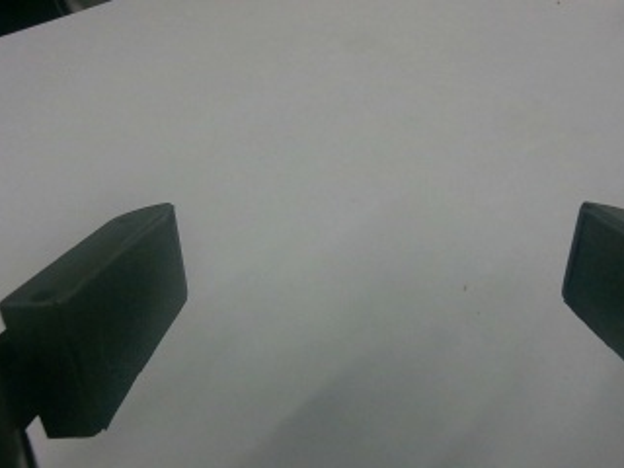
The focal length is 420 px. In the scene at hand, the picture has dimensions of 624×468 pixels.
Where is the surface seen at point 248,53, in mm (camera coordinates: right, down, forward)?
(-40, -116, 276)

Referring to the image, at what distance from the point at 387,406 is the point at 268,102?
17.4 centimetres

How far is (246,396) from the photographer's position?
128 mm

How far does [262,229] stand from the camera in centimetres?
17.3

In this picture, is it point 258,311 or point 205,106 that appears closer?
point 258,311

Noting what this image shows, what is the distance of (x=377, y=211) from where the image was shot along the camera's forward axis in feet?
0.560

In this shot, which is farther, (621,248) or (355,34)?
(355,34)

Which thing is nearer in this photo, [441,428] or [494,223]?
[441,428]

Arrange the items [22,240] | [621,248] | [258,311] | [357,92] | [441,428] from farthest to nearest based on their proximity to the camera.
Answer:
[357,92] → [22,240] → [258,311] → [441,428] → [621,248]

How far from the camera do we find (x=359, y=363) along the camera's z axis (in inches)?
5.11

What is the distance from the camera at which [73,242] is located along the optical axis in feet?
0.596

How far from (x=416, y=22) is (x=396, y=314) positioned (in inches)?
8.80

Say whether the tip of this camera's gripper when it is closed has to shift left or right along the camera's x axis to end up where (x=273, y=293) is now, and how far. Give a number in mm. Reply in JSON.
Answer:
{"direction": "left", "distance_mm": 27}

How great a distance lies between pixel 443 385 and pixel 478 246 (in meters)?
0.055

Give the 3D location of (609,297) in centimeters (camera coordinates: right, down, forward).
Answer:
(5.6, 1.2, 7.5)

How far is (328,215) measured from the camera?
0.567 feet

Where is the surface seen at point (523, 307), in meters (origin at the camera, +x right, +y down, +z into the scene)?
(0.070, 0.024, 0.134)

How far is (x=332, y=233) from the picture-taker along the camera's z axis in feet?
0.545

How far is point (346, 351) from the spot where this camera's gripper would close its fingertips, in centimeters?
4.9

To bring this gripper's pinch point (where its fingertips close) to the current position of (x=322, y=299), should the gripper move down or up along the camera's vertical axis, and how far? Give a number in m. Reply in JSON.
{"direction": "down", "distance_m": 0.027}

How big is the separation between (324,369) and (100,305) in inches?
3.04

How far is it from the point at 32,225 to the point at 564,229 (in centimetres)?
21.9

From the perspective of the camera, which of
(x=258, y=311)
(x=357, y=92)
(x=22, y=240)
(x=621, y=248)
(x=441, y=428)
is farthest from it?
(x=357, y=92)

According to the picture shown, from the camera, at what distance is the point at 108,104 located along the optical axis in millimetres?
254

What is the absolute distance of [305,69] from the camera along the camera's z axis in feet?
0.833

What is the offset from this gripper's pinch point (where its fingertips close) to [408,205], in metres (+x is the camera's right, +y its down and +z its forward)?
(0.026, -0.007, 0.064)

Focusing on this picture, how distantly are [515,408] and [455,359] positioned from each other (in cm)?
2.1
